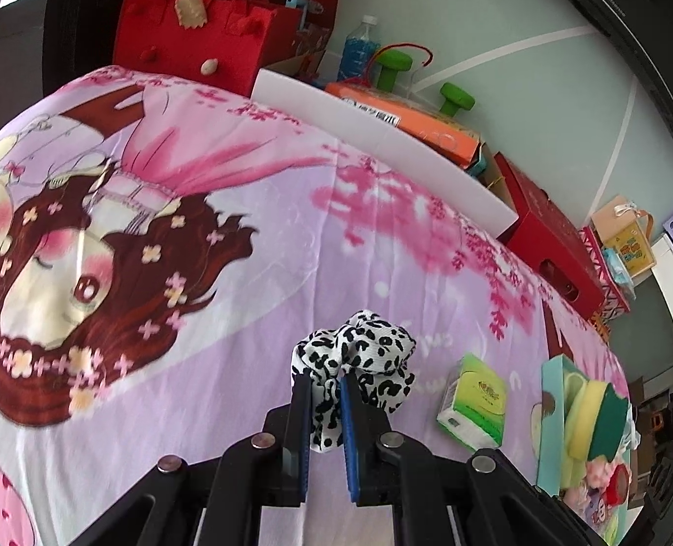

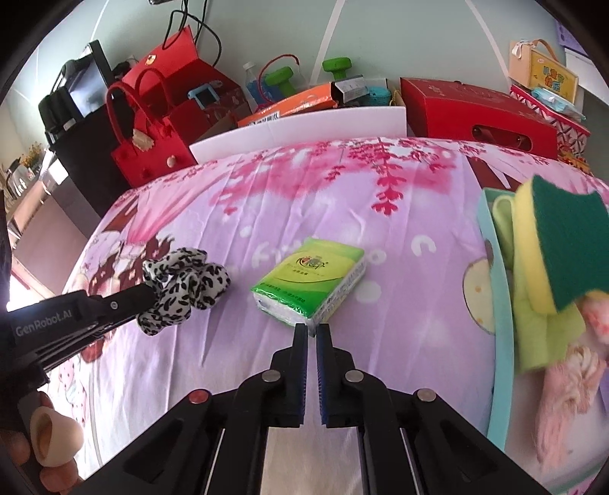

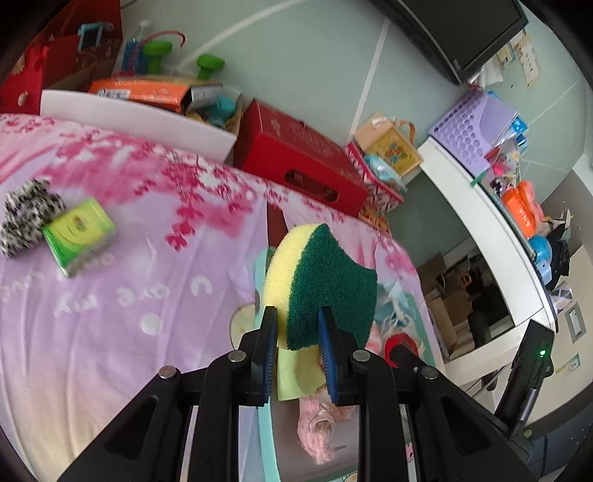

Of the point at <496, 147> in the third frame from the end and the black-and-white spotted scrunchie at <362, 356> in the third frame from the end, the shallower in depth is the black-and-white spotted scrunchie at <362, 356> in the third frame from the end.
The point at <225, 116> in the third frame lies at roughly 44.4 centimetres from the camera.
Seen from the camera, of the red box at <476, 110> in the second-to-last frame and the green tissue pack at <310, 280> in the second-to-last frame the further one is the red box.
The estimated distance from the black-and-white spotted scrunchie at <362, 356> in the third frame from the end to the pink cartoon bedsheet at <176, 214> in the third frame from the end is 15.5 centimetres.
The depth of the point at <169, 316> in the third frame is 16.4 centimetres.
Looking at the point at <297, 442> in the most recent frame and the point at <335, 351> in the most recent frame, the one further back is the point at <297, 442> in the most recent frame.
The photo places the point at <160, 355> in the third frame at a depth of 14.1 centimetres.
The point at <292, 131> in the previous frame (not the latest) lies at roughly 33.8 centimetres from the camera.
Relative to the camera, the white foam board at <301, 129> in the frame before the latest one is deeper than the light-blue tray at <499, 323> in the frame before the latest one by 22.3 centimetres.
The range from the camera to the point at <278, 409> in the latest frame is 16.7 centimetres.
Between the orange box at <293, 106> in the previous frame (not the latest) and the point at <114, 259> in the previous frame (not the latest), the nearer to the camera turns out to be the point at <114, 259> in the previous frame (not the latest).
